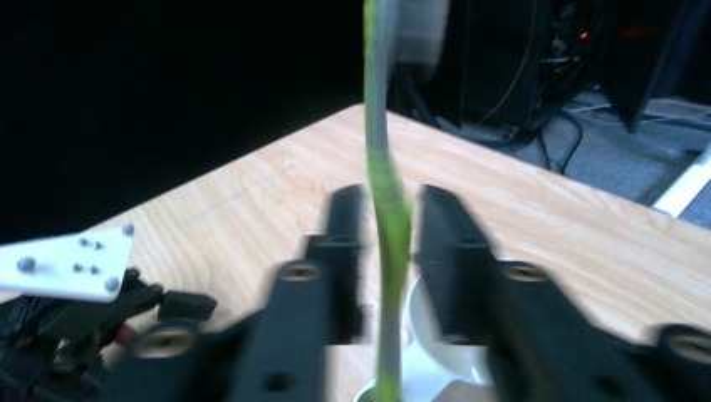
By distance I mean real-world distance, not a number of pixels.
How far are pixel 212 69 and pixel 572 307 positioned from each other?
1.004m

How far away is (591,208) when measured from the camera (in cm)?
35.6

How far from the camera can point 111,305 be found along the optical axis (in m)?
0.192

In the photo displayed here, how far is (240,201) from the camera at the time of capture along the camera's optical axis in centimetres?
43.2

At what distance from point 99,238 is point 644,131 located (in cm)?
217.4

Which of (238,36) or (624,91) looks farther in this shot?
(624,91)

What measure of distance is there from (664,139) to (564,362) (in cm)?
212.7

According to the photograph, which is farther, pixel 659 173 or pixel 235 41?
pixel 659 173

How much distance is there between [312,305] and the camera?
63mm

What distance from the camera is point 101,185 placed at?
0.826 meters

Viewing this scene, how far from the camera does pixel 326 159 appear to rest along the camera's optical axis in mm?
485

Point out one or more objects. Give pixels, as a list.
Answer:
- cup [453,360]
- green stem [386,208]

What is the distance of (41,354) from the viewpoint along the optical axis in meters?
0.186

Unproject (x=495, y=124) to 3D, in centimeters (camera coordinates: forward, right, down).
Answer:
(178.0, 68.8, -37.1)

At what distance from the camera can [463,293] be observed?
7.7 cm

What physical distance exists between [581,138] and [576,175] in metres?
0.329

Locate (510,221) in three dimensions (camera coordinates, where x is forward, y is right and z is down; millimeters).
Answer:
(355, 152, 21)

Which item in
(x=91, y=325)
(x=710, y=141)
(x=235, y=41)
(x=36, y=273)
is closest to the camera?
(x=36, y=273)
